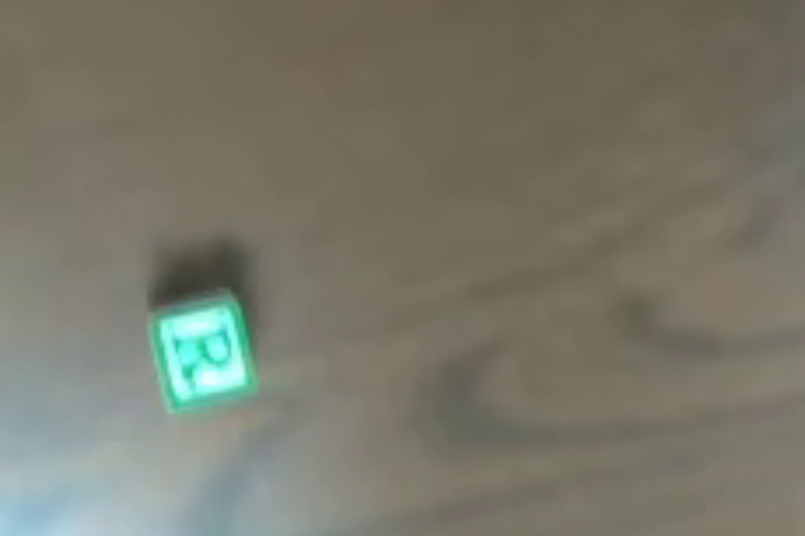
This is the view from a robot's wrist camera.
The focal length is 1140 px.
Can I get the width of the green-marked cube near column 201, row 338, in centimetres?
2.8
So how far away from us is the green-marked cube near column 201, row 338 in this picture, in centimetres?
36.7
